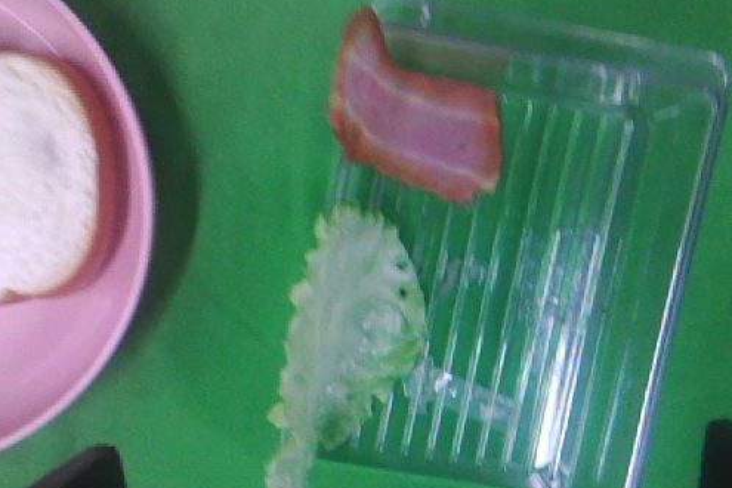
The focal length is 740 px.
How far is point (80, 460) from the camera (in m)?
0.110
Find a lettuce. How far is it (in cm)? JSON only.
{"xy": [357, 339], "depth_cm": 30.2}
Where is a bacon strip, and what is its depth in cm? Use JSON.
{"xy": [425, 129], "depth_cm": 30.2}
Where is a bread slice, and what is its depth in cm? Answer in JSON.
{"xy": [14, 187], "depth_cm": 27.3}
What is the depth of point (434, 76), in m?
0.306
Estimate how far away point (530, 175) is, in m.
0.312
